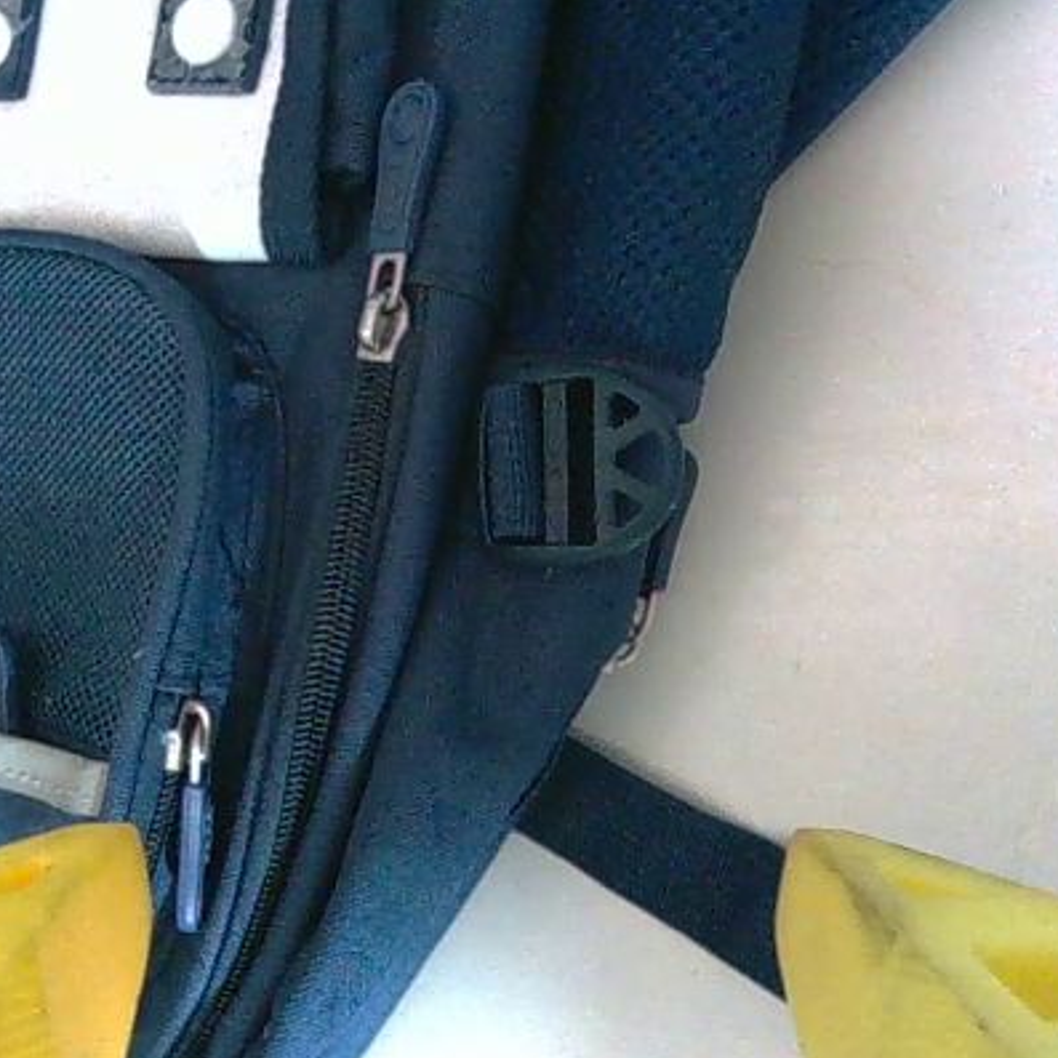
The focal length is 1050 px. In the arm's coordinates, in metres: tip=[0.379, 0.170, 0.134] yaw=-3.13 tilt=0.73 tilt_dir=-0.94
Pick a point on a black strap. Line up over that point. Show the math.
Black strap: at (656, 854)
Going straight down, the gripper lands at: (753, 744)
Offset right in the picture ≈ -0.018 m
Offset up in the picture ≈ -0.023 m
Picture right, in the arm's axes = (cos(yaw), sin(yaw)) = (cos(-3.13), sin(-3.13)) = (-1.000, -0.012)
Picture up, in the arm's axes = (-sin(yaw), cos(yaw)) = (0.012, -1.000)
Move = offset right × picture right + offset up × picture up = -0.018 × (-1.000, -0.012) + (-0.023) × (0.012, -1.000) = (0.018, 0.023) m
New position = tip + move = (0.379, 0.170) + (0.018, 0.023) = (0.397, 0.193) m
Length of the move = √(0.018² + 0.023²) = 0.029 m
Lined up already (within 0.02 m)? 0.029 ≥ 0.02, so no
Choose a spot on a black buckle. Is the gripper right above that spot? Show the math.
Black buckle: at (587, 459)
Going straight down, the gripper lands at: (753, 744)
Offset right in the picture ≈ -0.014 m
Offset up in the picture ≈ 0.048 m
Picture right, in the arm's axes = (cos(yaw), sin(yaw)) = (cos(-3.13), sin(-3.13)) = (-1.000, -0.012)
Picture up, in the arm's axes = (-sin(yaw), cos(yaw)) = (0.012, -1.000)
Move = offset right × picture right + offset up × picture up = -0.014 × (-1.000, -0.012) + 0.048 × (0.012, -1.000) = (0.015, -0.048) m
New position = tip + move = (0.379, 0.170) + (0.015, -0.048) = (0.394, 0.122) m
Length of the move = √(0.015² + (-0.048)²) = 0.050 m
Lined up (within 0.02 m)? 0.050 ≥ 0.02, so no
